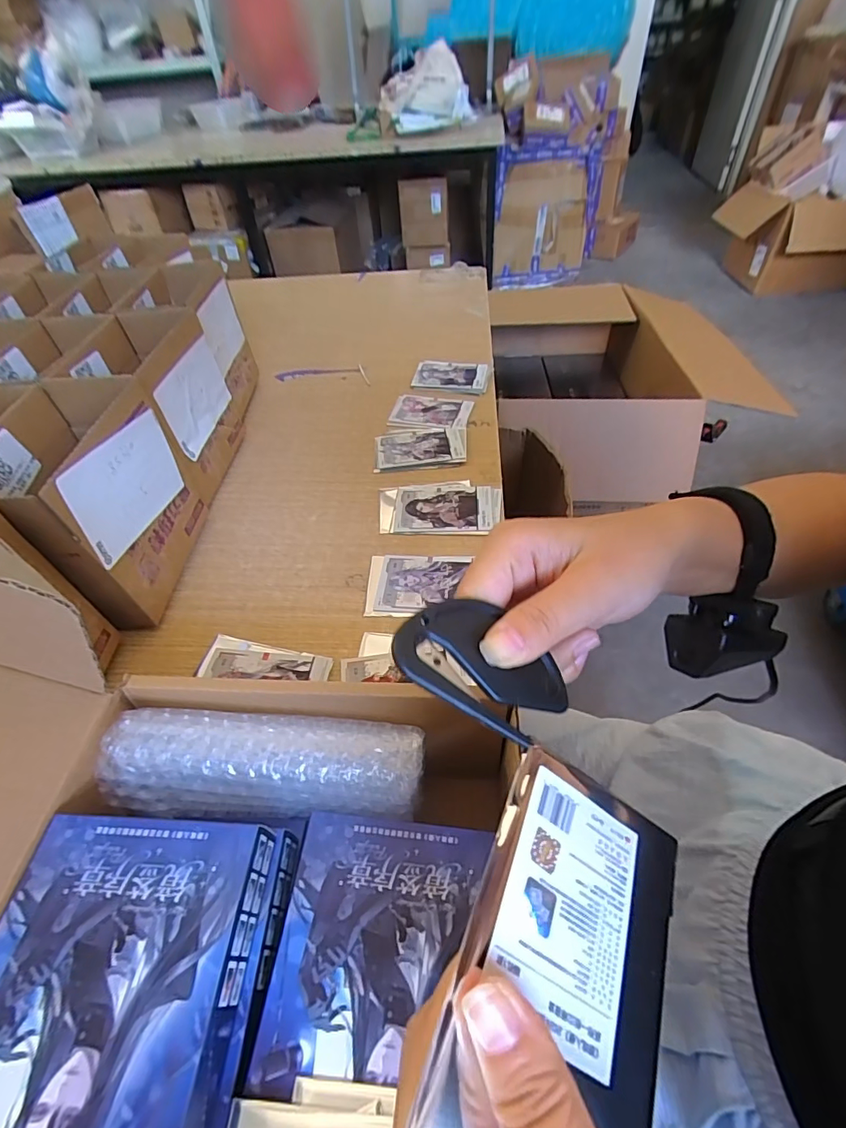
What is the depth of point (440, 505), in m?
0.49
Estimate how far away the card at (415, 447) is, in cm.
56.5
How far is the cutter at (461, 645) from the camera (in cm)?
16.9
